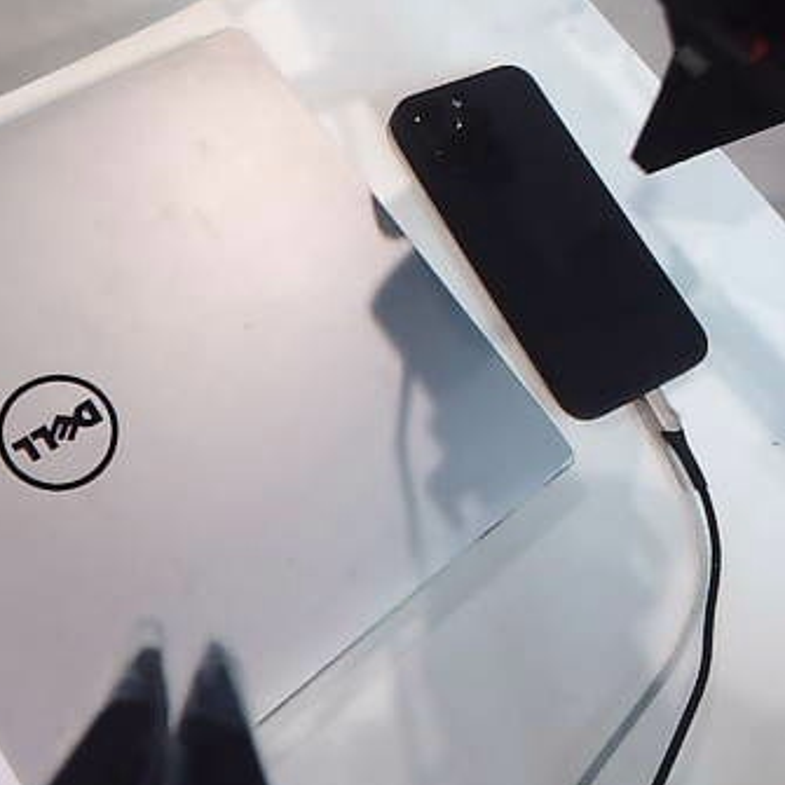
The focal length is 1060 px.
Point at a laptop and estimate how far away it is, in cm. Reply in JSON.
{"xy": [113, 364], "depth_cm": 37.4}
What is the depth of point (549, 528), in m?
0.41
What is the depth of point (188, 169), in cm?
41.8
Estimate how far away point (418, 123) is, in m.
0.47
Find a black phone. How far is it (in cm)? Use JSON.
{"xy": [594, 305], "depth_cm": 45.6}
